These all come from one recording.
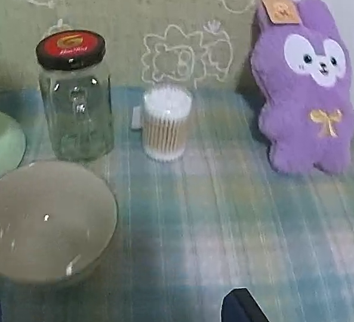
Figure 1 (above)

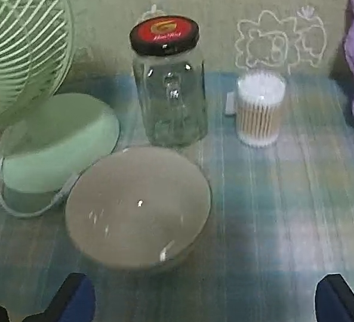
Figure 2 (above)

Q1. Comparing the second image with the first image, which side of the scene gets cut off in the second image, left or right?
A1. Right

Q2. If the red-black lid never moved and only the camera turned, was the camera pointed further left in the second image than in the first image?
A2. Yes

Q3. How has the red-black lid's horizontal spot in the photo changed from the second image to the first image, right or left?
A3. Left

